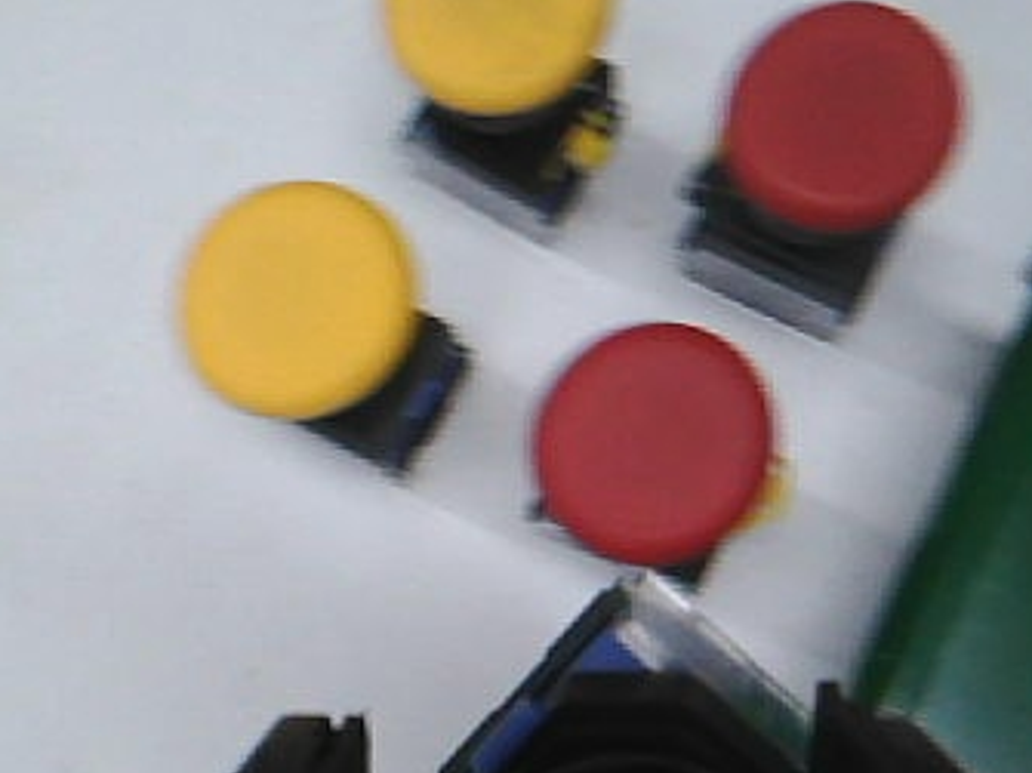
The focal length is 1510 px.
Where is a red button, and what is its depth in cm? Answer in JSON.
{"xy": [845, 109], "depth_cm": 23.6}
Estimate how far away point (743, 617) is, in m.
0.299
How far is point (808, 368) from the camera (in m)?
0.307
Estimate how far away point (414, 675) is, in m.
0.299
